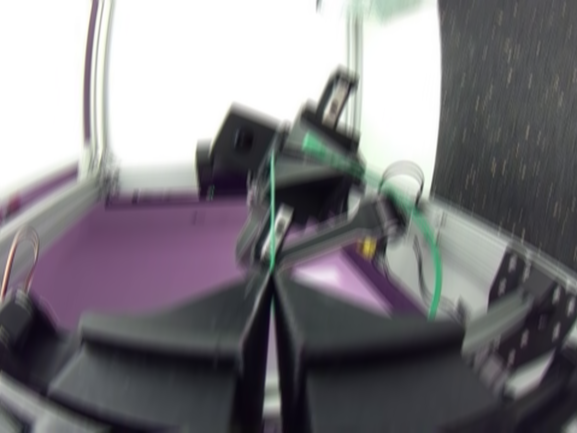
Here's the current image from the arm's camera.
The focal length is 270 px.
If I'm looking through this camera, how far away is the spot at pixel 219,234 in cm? 286 cm
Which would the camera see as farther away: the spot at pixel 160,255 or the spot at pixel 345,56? the spot at pixel 160,255
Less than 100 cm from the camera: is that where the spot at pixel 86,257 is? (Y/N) N
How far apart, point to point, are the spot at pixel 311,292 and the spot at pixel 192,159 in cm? 74 cm
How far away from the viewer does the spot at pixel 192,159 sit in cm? 73 cm
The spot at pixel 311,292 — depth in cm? 8 cm
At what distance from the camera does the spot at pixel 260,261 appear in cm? 21 cm
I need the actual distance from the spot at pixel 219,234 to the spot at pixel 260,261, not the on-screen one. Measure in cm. 274 cm
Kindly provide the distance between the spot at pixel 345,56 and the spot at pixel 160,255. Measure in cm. 232 cm
